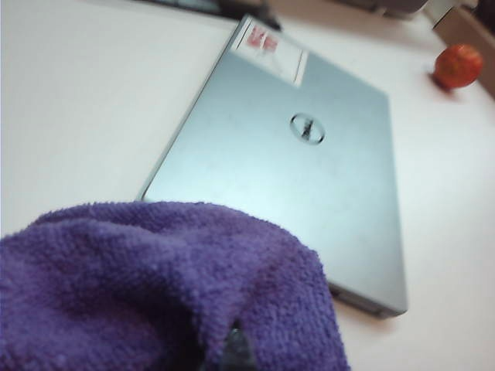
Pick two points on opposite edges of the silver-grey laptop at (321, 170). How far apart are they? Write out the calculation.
Physical size ≈ 22.1 cm
Edges: (194, 106), (398, 210)
Size in the image = √((398 - 194)² + (210 - 106)²) = 229 px
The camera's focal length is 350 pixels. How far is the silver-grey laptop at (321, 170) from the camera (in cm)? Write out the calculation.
Depth = focal length × physical size / size in the image = 350 × 22.1 / 229 = 33.8 cm
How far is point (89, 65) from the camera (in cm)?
31.9
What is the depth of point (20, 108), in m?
0.264
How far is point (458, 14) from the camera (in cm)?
82.0
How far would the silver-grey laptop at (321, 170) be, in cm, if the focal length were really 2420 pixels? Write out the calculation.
Depth = focal length × physical size / size in the image = 2420 × 22.1 / 229 = 233.5 cm
